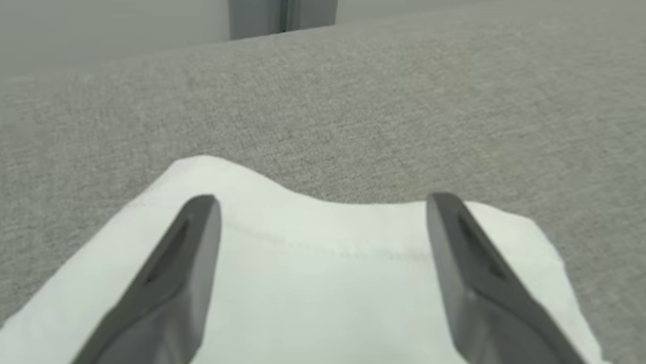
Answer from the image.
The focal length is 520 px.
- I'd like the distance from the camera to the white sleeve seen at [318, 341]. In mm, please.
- Somewhere near 123 millimetres.
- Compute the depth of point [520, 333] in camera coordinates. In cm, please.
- I'd estimate 7.1 centimetres.
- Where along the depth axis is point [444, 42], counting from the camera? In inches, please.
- That's 8.8 inches.
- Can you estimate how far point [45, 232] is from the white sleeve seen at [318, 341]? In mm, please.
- About 80 millimetres apart.
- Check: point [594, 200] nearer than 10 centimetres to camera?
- Nope.
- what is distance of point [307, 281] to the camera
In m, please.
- Depth: 0.133 metres.
